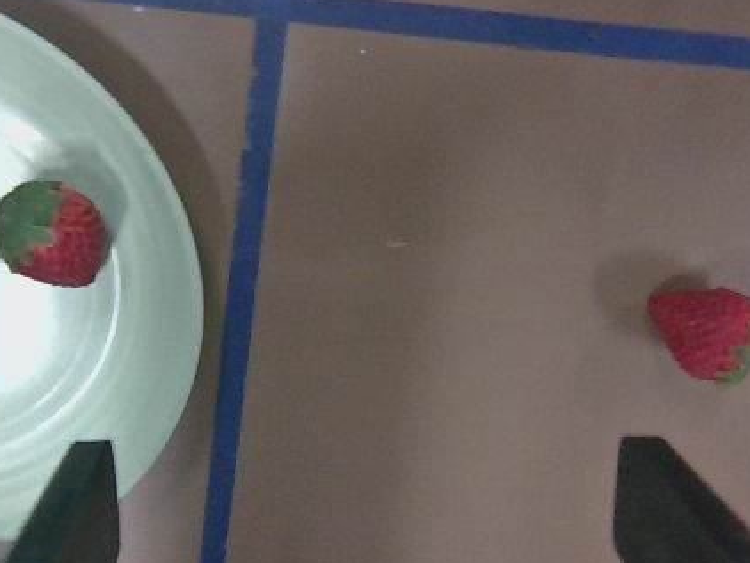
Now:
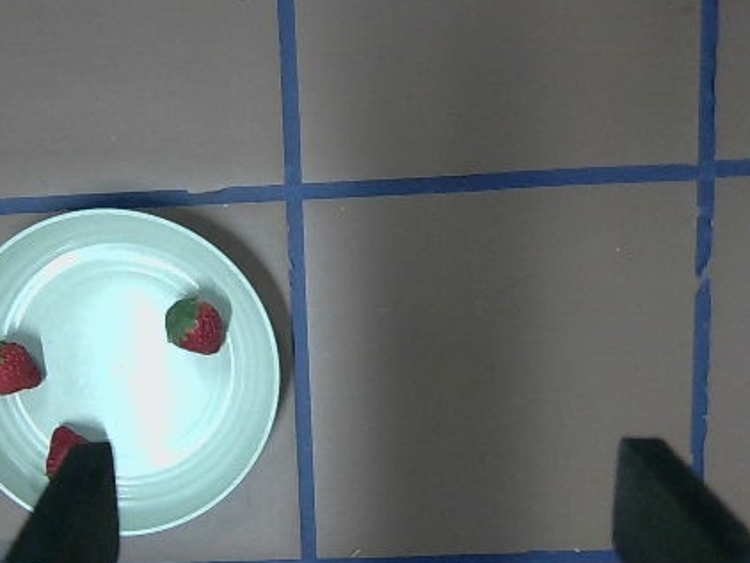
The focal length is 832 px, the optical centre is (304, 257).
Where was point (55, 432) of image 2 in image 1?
out of view
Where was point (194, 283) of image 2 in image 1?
[60, 151]
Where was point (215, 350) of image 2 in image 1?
[86, 282]
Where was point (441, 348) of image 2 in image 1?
[482, 325]
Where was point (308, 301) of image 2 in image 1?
[268, 212]
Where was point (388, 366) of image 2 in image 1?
[387, 341]
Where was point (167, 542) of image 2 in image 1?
out of view
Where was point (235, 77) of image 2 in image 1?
out of view
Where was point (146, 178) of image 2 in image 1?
out of view
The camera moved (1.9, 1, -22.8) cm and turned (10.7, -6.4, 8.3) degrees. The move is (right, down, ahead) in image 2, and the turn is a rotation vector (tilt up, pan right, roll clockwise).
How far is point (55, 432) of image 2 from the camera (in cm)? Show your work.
In image 1: out of view, so can't triangulate
Depth by eye ~ 51.2 cm
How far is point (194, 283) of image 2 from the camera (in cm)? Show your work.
In image 1: (60, 151)
Lens distortion: small
Without the rotation = (60, 151) rotated by (-10.7, 6.4, -8.3) degrees = (157, 336)
Parallax in y = 336 - 283 = 53 px
Pixels from centre = 336 - 257 = 79 px
Depth = (focal length * move down - pixels from centre * move ahead) / parallax = (832 * 1 - 79 * (-22.8)) / 53 = (832 - (-1801.2)) / 53 = 2633.2 / 53 = 49.7 cm
